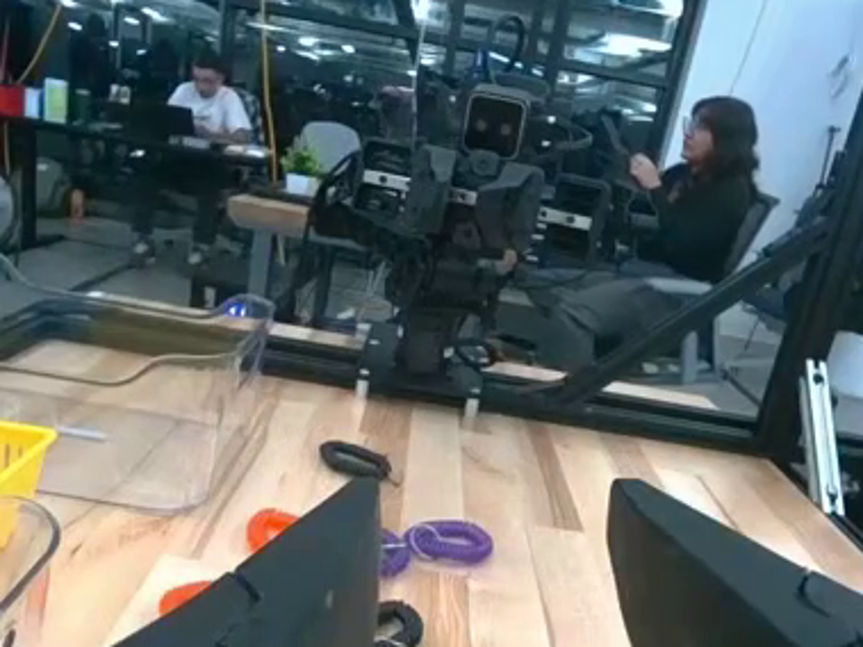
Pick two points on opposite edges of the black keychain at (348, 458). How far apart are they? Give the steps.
Actual size ≈ 5.8 cm
Opposite edges: (318, 451), (389, 469)
Size in the image = √((389 − 318)² + (469 − 451)²) = 73 px
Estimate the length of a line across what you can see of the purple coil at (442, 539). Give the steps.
Actual size ≈ 5.7 cm
Opposite edges: (406, 534), (492, 546)
Size in the image = √((492 − 406)² + (546 − 534)²) = 87 px
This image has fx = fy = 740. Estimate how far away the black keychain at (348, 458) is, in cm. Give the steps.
Depth = focal length × actual size ÷ size in the image = 740 × 5.8 ÷ 73 = 58.8 cm
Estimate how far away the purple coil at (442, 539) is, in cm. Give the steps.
Depth = focal length × actual size ÷ size in the image = 740 × 5.7 ÷ 87 = 48.5 cm
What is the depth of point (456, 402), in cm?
74.7
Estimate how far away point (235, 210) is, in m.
1.979
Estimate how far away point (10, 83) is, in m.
4.025
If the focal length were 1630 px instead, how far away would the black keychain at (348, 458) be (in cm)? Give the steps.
Depth = focal length × actual size ÷ size in the image = 1630 × 5.8 ÷ 73 = 129.5 cm
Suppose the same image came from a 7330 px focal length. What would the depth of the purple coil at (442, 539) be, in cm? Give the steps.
Depth = focal length × actual size ÷ size in the image = 7330 × 5.7 ÷ 87 = 480.2 cm
